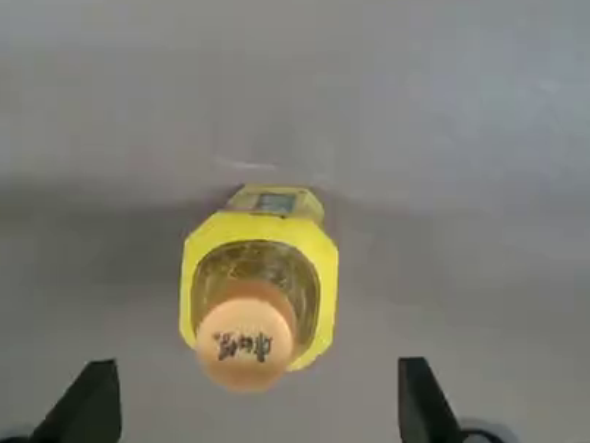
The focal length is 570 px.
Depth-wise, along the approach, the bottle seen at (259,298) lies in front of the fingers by 1.1 centimetres.
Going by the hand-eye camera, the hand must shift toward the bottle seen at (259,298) up.
